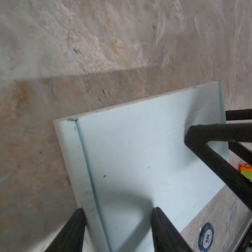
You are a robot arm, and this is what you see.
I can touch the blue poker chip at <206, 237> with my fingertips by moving 0.138 m right, 0.141 m down and 0.064 m forward.
